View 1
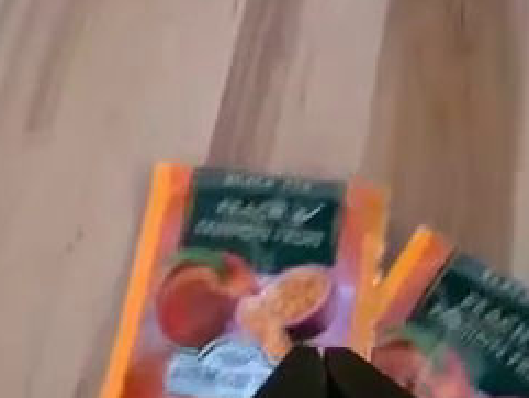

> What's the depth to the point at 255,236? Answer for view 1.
19.2 centimeters.
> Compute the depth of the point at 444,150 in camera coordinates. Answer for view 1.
20.5 centimeters.
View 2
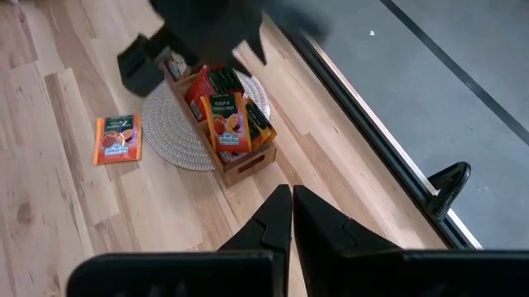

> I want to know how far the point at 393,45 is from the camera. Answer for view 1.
22.1 centimeters.
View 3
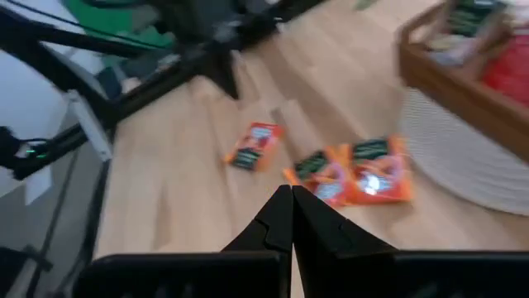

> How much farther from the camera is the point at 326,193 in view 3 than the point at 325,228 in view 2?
22.1 centimeters.
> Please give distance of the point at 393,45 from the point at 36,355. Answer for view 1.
13.8 centimeters.
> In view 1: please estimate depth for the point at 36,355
18.6 centimeters.
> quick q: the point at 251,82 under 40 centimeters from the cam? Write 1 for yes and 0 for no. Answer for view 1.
1
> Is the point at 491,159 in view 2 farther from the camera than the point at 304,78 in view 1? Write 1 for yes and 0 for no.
1
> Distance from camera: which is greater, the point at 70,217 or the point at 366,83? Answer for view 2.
The point at 366,83.
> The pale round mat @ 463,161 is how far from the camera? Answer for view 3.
24.9 centimeters.
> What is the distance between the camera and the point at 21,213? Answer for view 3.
214.8 centimeters.
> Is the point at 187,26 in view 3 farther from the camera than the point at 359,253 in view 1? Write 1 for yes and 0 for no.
1
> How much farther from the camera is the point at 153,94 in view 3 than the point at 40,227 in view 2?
24.3 centimeters.
